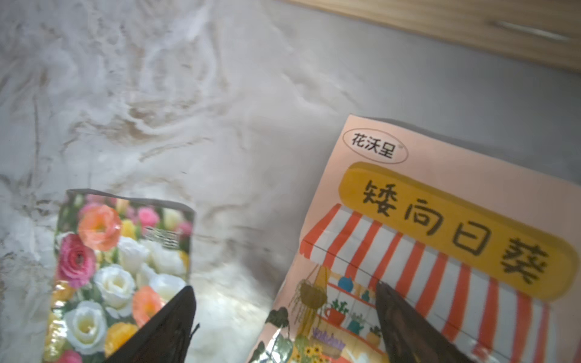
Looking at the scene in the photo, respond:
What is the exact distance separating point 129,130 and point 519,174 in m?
0.216

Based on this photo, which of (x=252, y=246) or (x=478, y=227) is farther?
(x=252, y=246)

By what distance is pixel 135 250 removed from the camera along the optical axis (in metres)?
0.133

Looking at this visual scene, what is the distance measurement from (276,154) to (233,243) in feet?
0.174

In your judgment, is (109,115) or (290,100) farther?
(109,115)

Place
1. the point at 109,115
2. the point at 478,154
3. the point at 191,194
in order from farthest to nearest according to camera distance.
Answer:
the point at 109,115 → the point at 191,194 → the point at 478,154

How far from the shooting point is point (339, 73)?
4.20 inches

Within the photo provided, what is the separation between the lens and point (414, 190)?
0.092 m

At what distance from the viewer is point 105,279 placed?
138 millimetres

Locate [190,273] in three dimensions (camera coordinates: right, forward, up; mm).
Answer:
(-58, 123, -53)

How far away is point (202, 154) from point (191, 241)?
0.162 feet

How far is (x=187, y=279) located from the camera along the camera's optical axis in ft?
0.404

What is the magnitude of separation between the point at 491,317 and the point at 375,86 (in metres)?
0.102

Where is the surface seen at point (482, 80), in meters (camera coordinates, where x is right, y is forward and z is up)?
(0.089, 0.092, 0.042)

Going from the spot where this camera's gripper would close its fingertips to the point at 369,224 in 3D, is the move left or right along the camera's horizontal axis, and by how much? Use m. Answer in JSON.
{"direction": "right", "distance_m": 0.037}

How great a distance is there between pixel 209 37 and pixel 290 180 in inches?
3.92

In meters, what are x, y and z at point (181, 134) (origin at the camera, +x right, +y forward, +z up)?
(-0.067, 0.129, 0.027)

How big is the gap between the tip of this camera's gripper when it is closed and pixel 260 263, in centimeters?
2.4

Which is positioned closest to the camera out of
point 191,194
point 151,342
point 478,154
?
point 151,342

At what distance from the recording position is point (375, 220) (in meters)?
0.093

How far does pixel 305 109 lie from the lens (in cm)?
11.0

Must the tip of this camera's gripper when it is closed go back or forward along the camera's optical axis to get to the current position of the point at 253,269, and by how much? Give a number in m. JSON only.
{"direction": "forward", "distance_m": 0.017}

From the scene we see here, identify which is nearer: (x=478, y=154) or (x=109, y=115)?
(x=478, y=154)

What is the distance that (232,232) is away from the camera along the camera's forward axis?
0.383 feet

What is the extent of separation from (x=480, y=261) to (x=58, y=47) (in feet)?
0.993

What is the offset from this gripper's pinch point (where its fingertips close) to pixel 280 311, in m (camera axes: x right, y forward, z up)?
(-0.004, 0.002, -0.008)

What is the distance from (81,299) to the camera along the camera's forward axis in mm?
142
